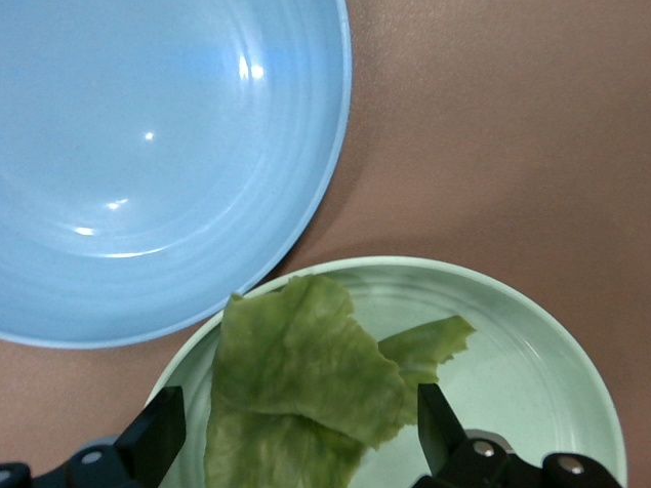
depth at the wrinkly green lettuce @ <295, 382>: 14.3cm.
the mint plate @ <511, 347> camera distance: 15.8cm.
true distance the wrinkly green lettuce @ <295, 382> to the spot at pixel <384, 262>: 5.4cm.
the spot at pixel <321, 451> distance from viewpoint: 15.3cm.
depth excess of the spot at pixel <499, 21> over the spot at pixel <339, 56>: 2.1cm.
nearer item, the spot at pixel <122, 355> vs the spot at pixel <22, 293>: The spot at pixel <22, 293>.
